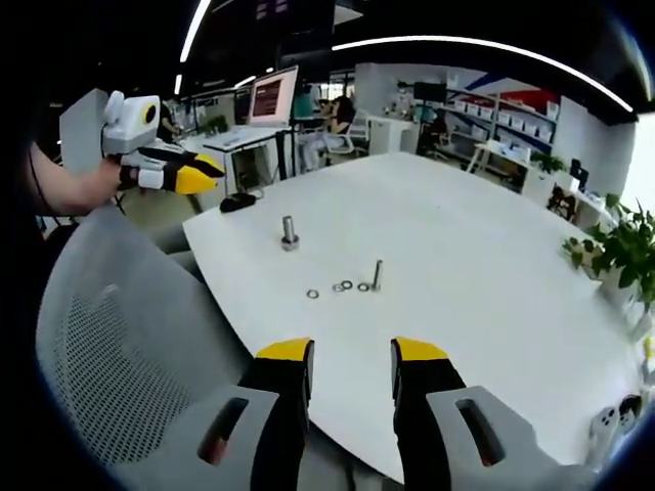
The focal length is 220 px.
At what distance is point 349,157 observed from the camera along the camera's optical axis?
3.398 meters

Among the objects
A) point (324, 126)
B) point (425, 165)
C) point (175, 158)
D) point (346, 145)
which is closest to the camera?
point (175, 158)

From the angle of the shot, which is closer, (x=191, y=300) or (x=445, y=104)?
(x=191, y=300)

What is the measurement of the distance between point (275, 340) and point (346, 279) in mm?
152

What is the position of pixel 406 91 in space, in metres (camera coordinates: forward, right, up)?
(4.311, 1.592, 3.878)

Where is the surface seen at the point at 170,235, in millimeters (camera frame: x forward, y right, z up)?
(502, -527, 27)

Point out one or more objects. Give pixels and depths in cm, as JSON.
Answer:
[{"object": "slim threaded stud", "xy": [378, 274], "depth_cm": 32.1}, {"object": "thicker bolt", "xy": [291, 233], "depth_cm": 40.1}, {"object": "white table", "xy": [482, 255], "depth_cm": 41.5}]

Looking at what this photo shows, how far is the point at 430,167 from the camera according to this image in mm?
949

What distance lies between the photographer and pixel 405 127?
3.445m

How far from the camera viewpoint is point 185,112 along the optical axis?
3.457 meters

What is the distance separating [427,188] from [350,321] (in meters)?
0.587

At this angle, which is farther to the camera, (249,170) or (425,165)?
(249,170)

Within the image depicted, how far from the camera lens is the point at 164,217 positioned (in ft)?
6.744

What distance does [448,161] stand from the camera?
3970mm

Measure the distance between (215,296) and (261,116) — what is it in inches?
30.89

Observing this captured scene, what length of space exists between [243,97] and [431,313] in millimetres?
5951

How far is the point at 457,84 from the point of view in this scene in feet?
12.089

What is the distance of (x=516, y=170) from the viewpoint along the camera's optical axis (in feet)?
10.877
